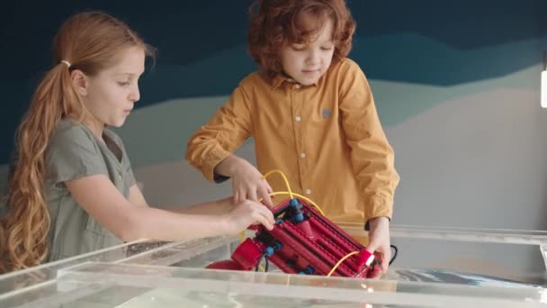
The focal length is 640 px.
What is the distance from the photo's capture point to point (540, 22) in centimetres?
352

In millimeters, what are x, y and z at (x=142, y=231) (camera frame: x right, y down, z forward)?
(-240, 141, 1181)

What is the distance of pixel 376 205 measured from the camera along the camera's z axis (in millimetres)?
1487

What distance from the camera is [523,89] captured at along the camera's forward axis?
3555 millimetres

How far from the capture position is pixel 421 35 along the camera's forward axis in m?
3.71

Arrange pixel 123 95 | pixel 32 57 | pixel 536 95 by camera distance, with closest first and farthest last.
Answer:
1. pixel 123 95
2. pixel 536 95
3. pixel 32 57

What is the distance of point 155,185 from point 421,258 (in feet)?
9.62

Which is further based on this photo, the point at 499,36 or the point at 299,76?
the point at 499,36

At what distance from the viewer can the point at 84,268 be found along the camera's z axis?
2.87ft

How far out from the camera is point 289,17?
62.2 inches

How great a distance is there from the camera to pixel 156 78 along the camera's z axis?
4160 millimetres

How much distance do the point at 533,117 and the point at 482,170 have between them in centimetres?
40

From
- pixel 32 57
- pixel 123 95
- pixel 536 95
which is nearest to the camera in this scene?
pixel 123 95

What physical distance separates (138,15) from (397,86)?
1.76m

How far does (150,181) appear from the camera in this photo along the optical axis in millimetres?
4156

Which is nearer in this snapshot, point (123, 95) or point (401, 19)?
point (123, 95)

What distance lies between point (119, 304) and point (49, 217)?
1.81ft

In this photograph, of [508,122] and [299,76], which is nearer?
[299,76]

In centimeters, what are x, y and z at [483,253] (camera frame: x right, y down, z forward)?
(47, 22, 144)

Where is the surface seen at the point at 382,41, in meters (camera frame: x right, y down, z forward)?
(0.64, -0.66, 3.76)

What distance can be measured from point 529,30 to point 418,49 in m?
0.60

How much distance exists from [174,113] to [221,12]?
71 centimetres

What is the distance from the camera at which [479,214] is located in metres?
3.64
